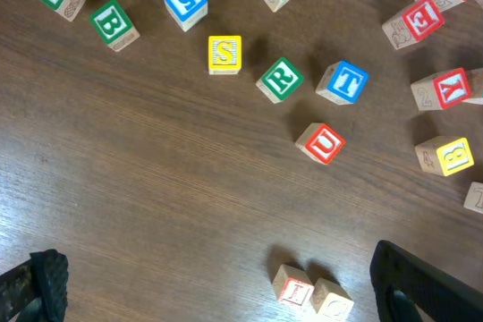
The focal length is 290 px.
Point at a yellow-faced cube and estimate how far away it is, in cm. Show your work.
Position in the image: (224, 45)
Opposite edges: (208, 55), (241, 55)
Apparent span = 241 - 208 = 33 px
True span ≈ 3.0 cm
Depth = focal length × true span / apparent span = 290 × 3.0 / 33 = 26.4 cm
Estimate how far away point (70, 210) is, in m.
0.320
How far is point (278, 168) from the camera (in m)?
0.315
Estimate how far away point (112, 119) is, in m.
0.307
